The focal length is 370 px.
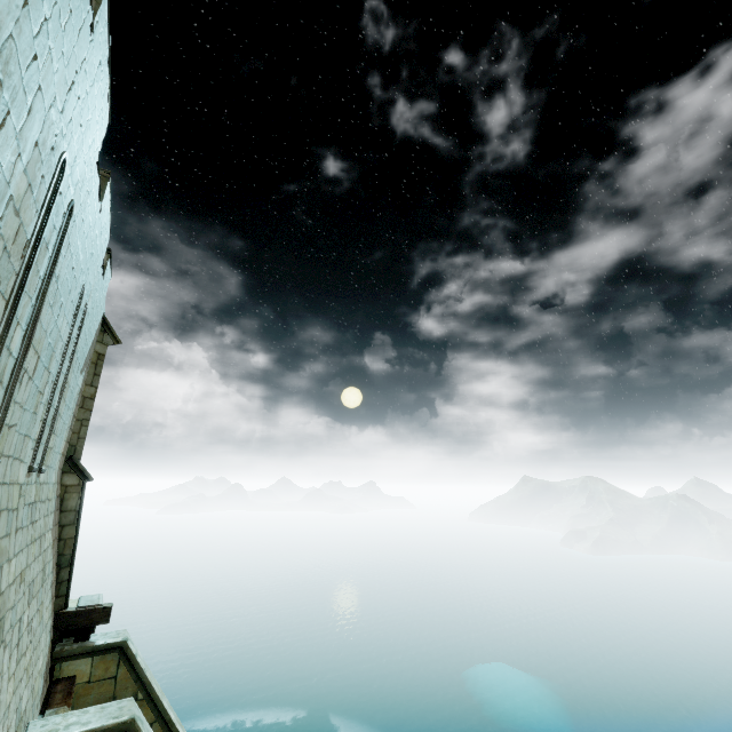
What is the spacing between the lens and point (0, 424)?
14.4 ft

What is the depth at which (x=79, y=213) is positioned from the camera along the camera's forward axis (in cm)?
584

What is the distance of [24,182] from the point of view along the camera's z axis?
353cm

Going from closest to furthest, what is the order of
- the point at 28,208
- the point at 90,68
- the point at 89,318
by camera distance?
the point at 28,208, the point at 90,68, the point at 89,318

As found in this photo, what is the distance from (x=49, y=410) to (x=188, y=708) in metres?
108

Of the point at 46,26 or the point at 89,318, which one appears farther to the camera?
the point at 89,318

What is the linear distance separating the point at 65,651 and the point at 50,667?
0.67m

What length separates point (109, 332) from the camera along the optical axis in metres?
11.8

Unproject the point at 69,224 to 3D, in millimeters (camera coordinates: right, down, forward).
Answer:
(-4318, -2055, 5324)

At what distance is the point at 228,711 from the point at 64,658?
99.7 m

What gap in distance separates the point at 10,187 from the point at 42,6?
5.06ft

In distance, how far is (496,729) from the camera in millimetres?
70062

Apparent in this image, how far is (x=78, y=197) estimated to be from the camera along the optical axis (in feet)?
18.3

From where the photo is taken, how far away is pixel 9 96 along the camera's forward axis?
2.88m

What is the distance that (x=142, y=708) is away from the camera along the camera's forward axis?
10.1 meters

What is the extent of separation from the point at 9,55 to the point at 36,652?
10247mm

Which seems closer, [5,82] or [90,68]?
[5,82]

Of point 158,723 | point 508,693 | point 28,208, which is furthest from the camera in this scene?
point 508,693

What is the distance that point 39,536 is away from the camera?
7340mm

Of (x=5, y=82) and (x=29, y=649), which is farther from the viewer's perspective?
(x=29, y=649)

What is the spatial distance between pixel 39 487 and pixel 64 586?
5.01 m

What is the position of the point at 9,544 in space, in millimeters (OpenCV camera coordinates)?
(-5111, 2568, 5250)

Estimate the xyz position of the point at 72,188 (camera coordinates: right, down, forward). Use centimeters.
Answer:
(-413, -250, 515)
